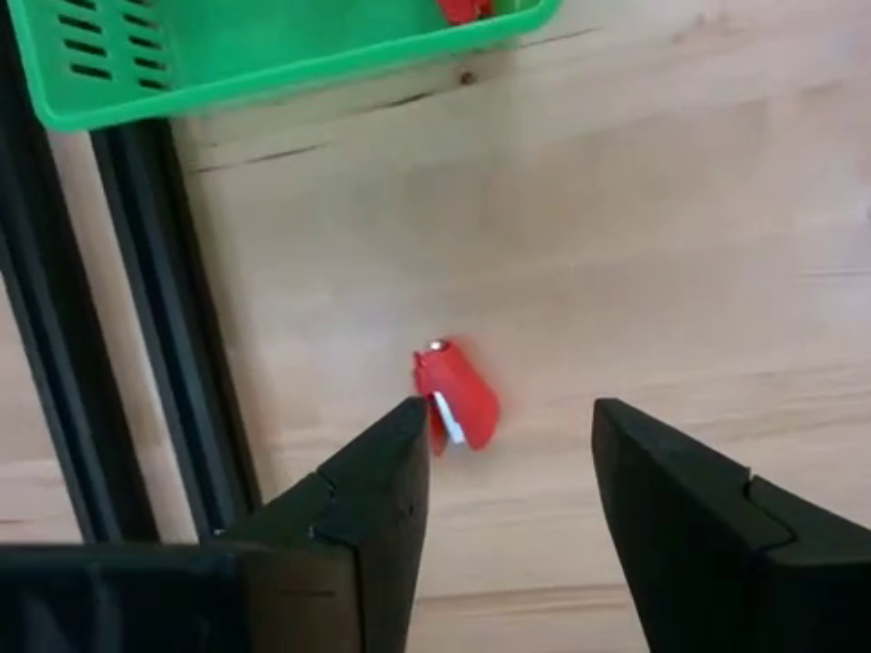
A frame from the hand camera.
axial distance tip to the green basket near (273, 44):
13cm
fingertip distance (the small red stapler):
10cm
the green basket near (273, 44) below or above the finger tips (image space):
above
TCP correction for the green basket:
left by 8cm and up by 8cm
